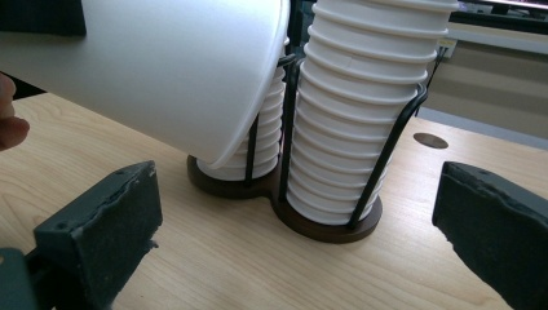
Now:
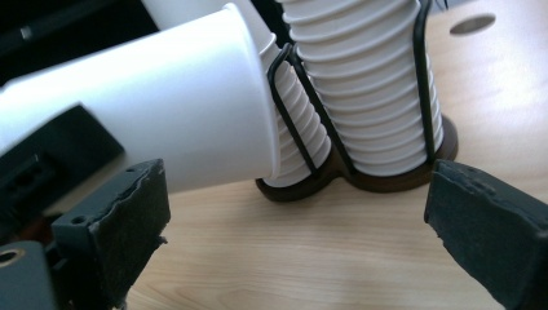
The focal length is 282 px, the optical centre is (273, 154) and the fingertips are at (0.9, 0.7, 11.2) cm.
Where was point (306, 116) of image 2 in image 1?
[271, 127]
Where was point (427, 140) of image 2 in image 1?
[357, 207]
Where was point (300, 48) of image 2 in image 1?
[305, 63]
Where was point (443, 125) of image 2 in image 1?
[374, 203]
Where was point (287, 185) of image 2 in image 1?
[216, 177]
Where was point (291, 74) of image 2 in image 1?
[281, 82]
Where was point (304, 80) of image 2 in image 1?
[289, 94]
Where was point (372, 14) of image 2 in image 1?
[382, 75]
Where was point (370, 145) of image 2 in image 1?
[310, 183]
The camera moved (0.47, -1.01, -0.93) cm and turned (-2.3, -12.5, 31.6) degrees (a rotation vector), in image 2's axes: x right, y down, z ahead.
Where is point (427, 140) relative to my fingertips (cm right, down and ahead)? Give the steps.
Match in image 1: (357, 207)
Lens distortion: small
With the camera's turn undone = (357, 207) rotated by (2.3, 12.5, -31.6) degrees = (441, 126)
Shift in x = 441 − 427 = 14 px
Pixels from centre = 441 − 273 = 168 px
Depth = (focal length × move right − pixels from centre × move ahead) ÷ shift = (282 × 0.47 − 168 × (-0.93)) ÷ 14 = (132.54 − (-156.24)) ÷ 14 = 288.78 ÷ 14 = 20.6 cm
Right of the camera = (x − centre x) × depth ÷ focal length = (427 − 273) × 20.6 ÷ 282 = 11.2 cm
Down from the camera = (y − centre y) × depth ÷ focal length = (140 − 154) × 20.6 ÷ 282 = -1.0 cm
From the fingertips = (right, down, depth) − fingertips = (11.2, -1.0, 20.6) − (0.9, 0.7, 11.2) = (10.3, -1.7, 9.4) cm
Between the fingers? no
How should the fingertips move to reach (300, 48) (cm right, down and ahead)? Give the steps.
Match in image 1: (305, 63)
Lens distortion: small
With the camera's turn undone = (305, 63) rotated by (2.3, 12.5, -31.6) degrees = (308, 28)
Shift in y = 28 − 48 = -20 px
Pixels from centre = 28 − 154 = -126 px
Depth = (focal length × move down − pixels from centre × move ahead) ÷ shift = (282 × (-1.01) − (-126) × (-0.93)) ÷ (-20) = (-284.82 − 117.18) ÷ (-20) = -402 ÷ (-20) = 20.1 cm
Right of the camera = (x − centre x) × depth ÷ focal length = (300 − 273) × 20.1 ÷ 282 = 1.9 cm
Down from the camera = (y − centre y) × depth ÷ focal length = (48 − 154) × 20.1 ÷ 282 = -7.6 cm
From the fingertips = (right, down, depth) − fingertips = (1.9, -7.6, 20.1) − (0.9, 0.7, 11.2) = (1.0, -8.3, 8.9) cm
Between the fingers? no
